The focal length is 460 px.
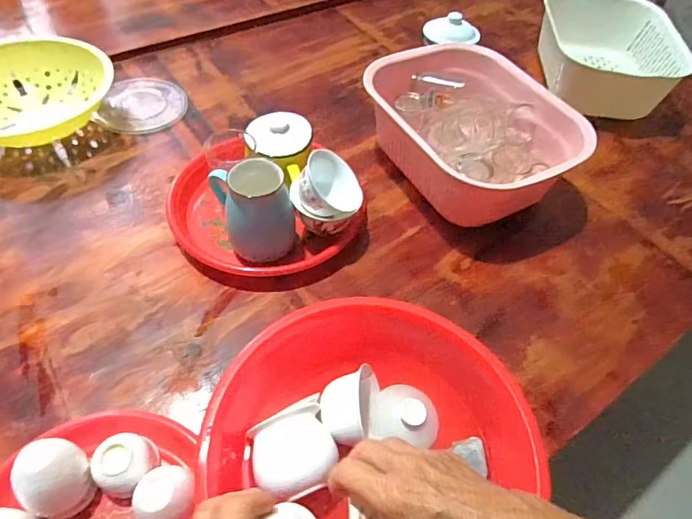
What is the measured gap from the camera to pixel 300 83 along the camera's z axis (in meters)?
0.824

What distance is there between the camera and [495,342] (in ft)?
1.809

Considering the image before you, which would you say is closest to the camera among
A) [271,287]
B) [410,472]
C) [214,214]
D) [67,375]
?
[410,472]

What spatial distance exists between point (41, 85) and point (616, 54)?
3.457ft

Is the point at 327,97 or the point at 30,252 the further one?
the point at 327,97

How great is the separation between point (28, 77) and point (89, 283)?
0.442m

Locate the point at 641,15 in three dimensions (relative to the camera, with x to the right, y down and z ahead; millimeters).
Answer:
(545, -448, 873)

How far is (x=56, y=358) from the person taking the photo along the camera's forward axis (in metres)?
0.491

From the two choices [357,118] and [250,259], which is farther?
[357,118]

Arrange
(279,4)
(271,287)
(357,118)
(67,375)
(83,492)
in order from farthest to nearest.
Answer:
(279,4)
(357,118)
(271,287)
(67,375)
(83,492)

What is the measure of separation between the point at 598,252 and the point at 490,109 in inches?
9.68

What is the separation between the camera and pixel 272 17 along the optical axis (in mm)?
965

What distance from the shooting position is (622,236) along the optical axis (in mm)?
642

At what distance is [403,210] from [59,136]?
530mm

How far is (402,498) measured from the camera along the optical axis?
0.285m

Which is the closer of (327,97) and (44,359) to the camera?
(44,359)

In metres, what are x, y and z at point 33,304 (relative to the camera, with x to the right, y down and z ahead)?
(-0.362, 0.053, 0.537)

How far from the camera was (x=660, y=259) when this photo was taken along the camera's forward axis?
61.1 centimetres

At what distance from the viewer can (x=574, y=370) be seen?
0.520m

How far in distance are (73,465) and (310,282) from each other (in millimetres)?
302

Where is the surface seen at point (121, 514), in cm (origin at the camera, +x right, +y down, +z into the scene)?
(-20.0, 22.8, 40.5)

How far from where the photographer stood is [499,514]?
275 millimetres

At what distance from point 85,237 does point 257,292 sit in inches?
9.53
